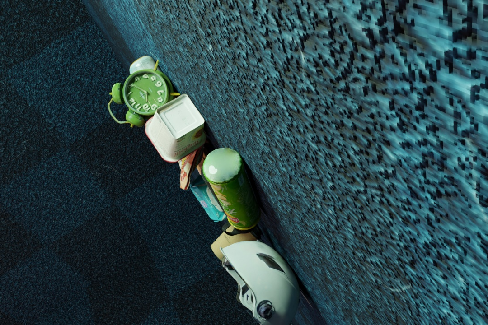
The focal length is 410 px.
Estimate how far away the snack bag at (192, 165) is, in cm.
106.0
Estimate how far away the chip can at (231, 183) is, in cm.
78.5
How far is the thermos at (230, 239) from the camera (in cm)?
116.5
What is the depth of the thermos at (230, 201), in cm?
93.5
